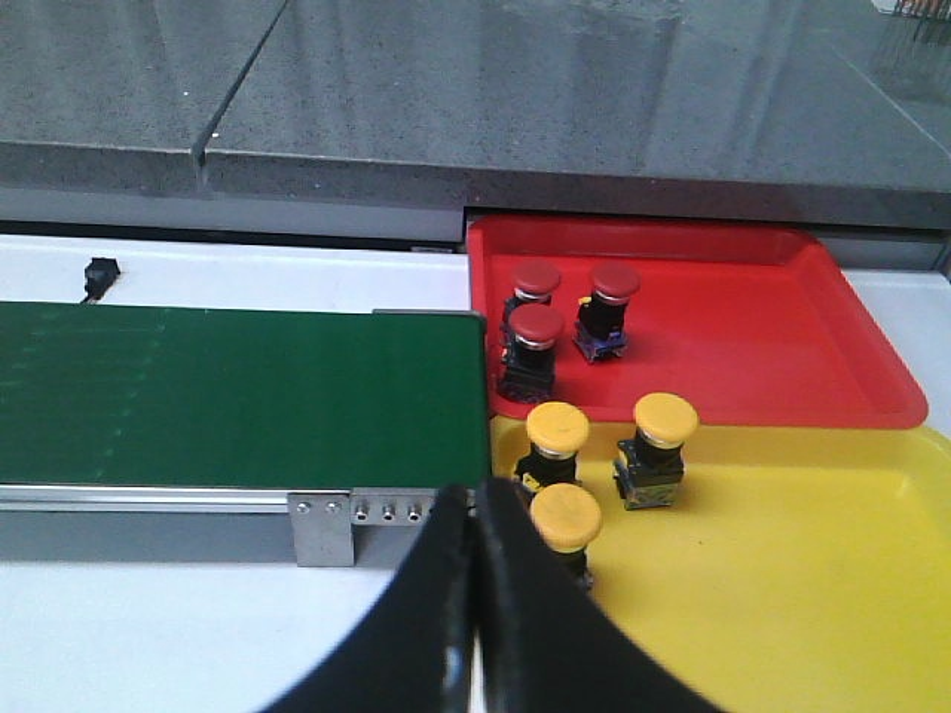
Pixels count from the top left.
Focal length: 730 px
**Question:** Compared with the spot now at the image centre, does the red tray at (748, 326) slip out of the picture later or earlier when the camera turns right?
**Answer:** later

**Question:** Counting pixel rows from the top of the image, which of the red button at (537, 323) or the yellow button at (566, 513) has the lower row index?
**Answer:** the red button

